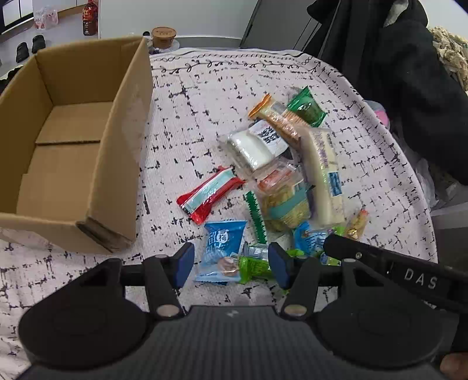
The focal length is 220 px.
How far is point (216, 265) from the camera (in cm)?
17.3
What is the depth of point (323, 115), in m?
0.292
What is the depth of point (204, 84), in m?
0.295
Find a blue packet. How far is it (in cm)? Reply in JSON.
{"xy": [218, 265], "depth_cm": 17.3}
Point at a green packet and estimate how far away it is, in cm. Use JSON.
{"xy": [303, 104], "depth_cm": 27.2}
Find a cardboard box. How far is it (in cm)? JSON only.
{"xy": [73, 111], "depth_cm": 21.8}
